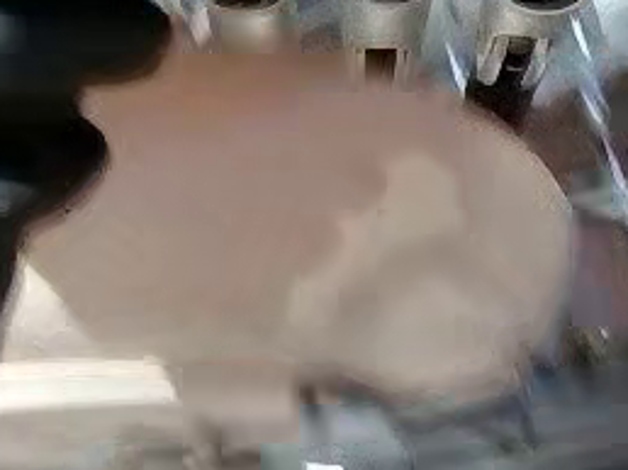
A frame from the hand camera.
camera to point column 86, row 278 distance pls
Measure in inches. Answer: 4.5in
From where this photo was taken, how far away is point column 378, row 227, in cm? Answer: 12.4cm
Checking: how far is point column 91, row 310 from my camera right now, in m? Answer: 0.118m
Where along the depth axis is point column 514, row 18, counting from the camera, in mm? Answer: 127mm
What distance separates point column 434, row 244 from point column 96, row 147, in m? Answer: 0.072m
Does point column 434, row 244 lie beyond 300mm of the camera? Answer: no
